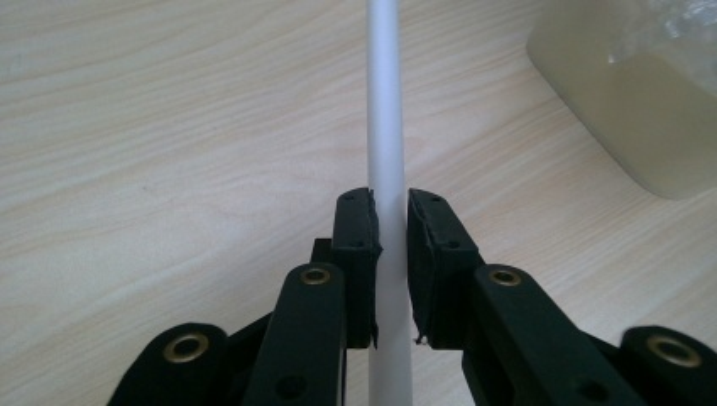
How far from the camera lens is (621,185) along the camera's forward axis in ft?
0.680

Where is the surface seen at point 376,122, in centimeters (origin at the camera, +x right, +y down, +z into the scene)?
(0.6, -2.5, 11.4)

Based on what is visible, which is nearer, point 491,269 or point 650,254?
point 491,269

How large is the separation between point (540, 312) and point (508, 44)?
23.3 cm

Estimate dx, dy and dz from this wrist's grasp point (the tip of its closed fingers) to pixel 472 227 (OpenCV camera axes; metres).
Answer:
(0.049, 0.006, 0.076)

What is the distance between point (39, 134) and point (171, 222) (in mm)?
90

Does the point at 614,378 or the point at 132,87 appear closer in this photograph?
the point at 614,378

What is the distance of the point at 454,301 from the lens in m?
0.080

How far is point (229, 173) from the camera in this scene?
0.190 metres

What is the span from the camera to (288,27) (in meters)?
0.235

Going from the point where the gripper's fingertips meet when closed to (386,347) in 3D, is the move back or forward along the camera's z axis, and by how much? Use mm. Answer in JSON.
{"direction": "back", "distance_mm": 19}

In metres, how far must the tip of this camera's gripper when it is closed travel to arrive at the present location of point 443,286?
0.036

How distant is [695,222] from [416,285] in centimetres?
20.6

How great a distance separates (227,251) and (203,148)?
6.0 cm

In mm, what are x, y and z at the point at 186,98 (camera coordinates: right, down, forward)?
(-96, -59, 206)

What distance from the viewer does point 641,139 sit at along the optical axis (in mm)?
192

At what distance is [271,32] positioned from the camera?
23.2 cm

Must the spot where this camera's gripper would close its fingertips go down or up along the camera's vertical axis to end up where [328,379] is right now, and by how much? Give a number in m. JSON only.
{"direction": "down", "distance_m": 0.018}

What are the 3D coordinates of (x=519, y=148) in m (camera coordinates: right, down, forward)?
(0.095, -0.031, 0.212)

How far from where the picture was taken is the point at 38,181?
179 millimetres

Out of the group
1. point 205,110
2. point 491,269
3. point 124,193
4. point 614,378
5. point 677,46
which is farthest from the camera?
point 205,110

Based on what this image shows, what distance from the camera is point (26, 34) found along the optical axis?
0.216 meters

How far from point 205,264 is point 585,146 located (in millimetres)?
221

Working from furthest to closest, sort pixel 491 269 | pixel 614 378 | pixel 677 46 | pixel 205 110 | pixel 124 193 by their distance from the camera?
pixel 205 110
pixel 124 193
pixel 677 46
pixel 491 269
pixel 614 378

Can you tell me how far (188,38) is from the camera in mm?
225

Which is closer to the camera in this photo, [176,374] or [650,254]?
[176,374]

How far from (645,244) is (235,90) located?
241mm
